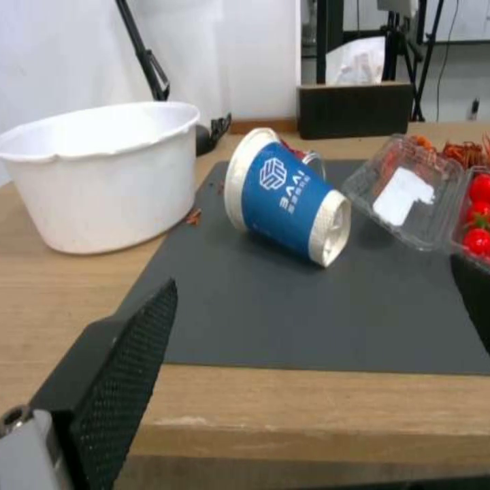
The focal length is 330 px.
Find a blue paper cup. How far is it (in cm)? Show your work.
Pixel: (284, 197)
Edges: (228, 167), (350, 222)
Apparent size = √((350 - 228)² + (222 - 167)²) = 134 px
Physical size ≈ 13.2 cm
Depth = focal length × physical size / apparent size = 330 × 13.2 / 134 = 32.5 cm
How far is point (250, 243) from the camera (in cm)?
37.5
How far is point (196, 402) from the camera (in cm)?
22.2
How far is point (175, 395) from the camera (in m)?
0.226
